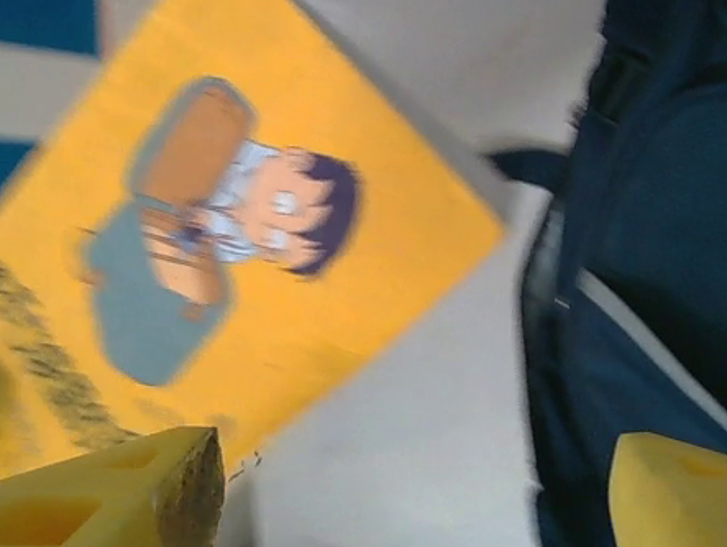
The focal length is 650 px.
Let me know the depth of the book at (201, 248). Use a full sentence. The estimated depth of the book at (201, 248) from the camera is 8.4 inches.
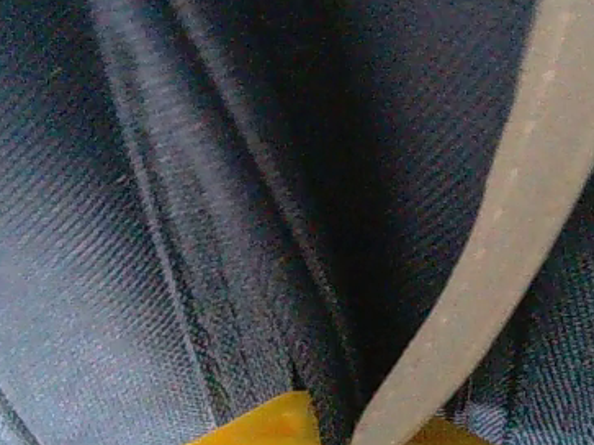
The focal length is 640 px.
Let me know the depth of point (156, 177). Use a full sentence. The estimated depth of point (156, 177) from the camera is 3.6 inches.
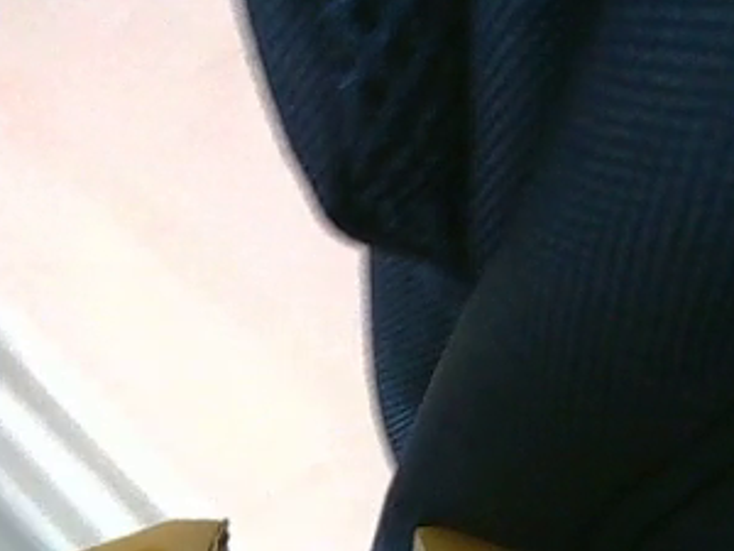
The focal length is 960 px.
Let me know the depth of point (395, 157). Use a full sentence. The estimated depth of point (395, 157) from the camera is 3.0 inches.
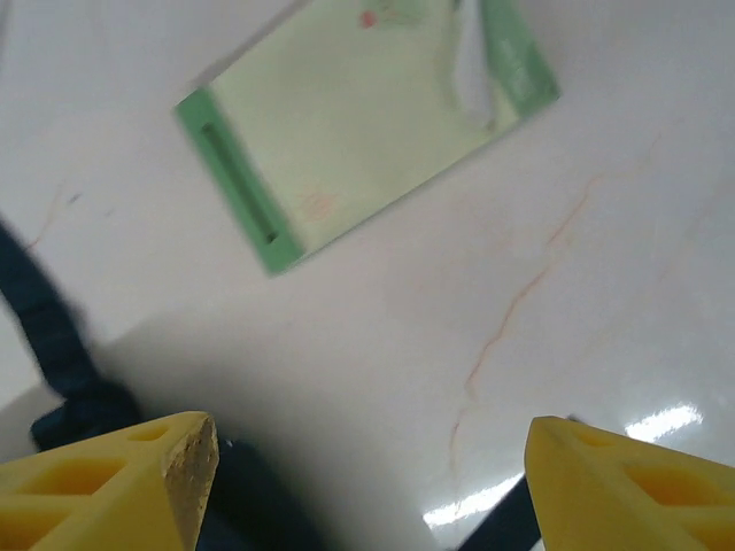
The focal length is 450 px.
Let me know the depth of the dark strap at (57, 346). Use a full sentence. The estimated depth of the dark strap at (57, 346) from the camera is 10.3 inches.
